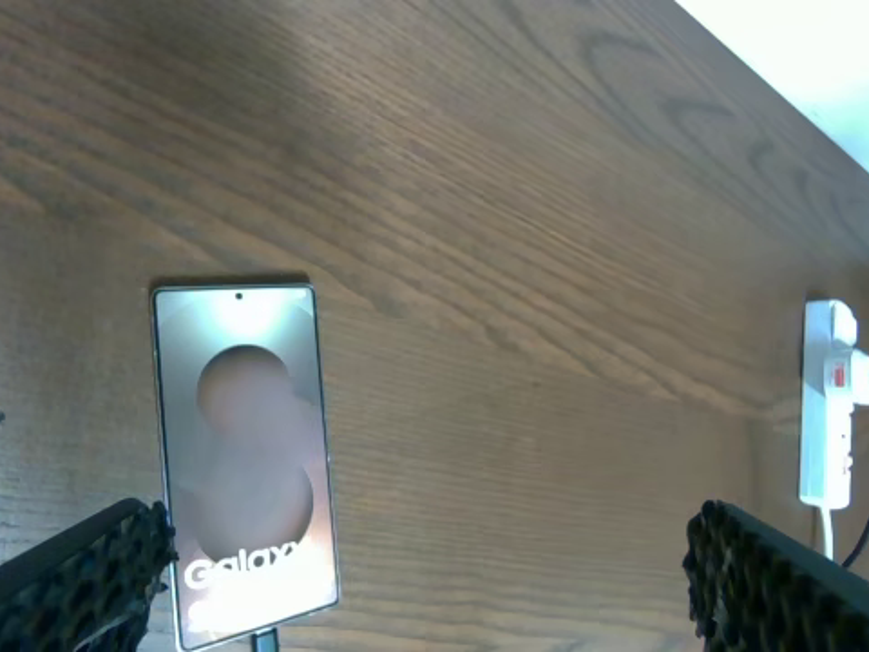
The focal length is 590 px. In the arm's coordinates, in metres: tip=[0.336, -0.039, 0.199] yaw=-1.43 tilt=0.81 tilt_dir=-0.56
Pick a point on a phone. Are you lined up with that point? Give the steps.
Phone: pixel (234, 332)
Spot straight below the gripper: (168, 449)
Gap right in the image ~ 0.025 m
Gap up in the image ~ 0.054 m
Image right, in the arm's axes = (cos(yaw), sin(yaw)) = (cos(-1.43), sin(-1.43)) = (0.140, -0.990)
Image up, in the arm's axes = (-sin(yaw), cos(yaw)) = (0.990, 0.140)
Move = gap right * image right + gap up * image up = 0.025 * (0.140, -0.990) + 0.054 * (0.990, 0.140) = (0.057, -0.017) m
Target = tip + move = (0.336, -0.039) + (0.057, -0.017) = (0.393, -0.056) m
Length of the move = sqrt(0.057**2 + (-0.017)**2) = 0.059 m
Lined up (within 0.02 m)? 0.059 >= 0.02, so no
